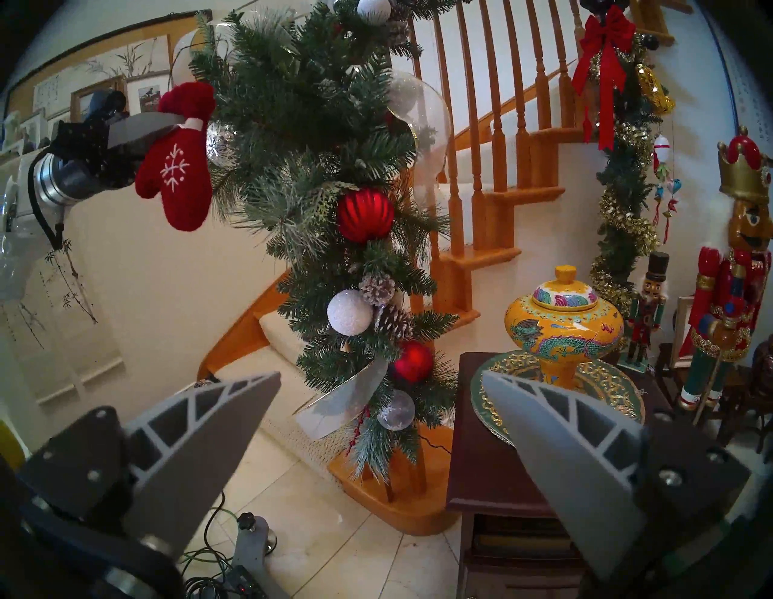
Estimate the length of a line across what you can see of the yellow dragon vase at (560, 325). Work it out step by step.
Real size ≈ 11.2 cm
Opposite edges: (529, 294), (594, 359)
Size in pixels = √((594 − 529)² + (359 − 294)²) = 92 px
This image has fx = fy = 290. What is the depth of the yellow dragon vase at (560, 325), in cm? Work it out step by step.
Distance from the camera = focal length × real size / size in pixels = 290 × 11.2 / 92 = 35.3 cm
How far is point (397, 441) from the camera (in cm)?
59.6
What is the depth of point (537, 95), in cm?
88.2
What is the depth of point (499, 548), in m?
0.374
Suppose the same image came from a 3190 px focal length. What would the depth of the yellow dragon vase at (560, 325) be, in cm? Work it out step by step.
Distance from the camera = focal length × real size / size in pixels = 3190 × 11.2 / 92 = 388.3 cm
